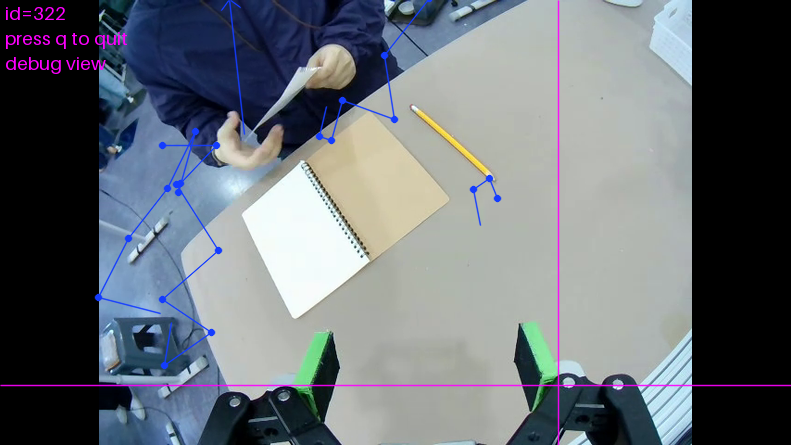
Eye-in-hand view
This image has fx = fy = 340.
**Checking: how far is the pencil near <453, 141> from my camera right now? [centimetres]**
46.8 cm.

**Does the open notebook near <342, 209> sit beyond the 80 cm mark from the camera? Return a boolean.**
False

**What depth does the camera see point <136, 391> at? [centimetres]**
158.1 cm.

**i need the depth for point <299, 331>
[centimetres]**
45.7 cm.

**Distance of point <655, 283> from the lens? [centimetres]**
34.3 cm.

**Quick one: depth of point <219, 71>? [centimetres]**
47.8 cm.

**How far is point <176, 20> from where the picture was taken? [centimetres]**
38.2 cm.

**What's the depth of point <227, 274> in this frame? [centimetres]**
51.8 cm.

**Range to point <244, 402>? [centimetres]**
8.8 cm.

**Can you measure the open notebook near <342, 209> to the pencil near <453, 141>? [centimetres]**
19.0 cm.

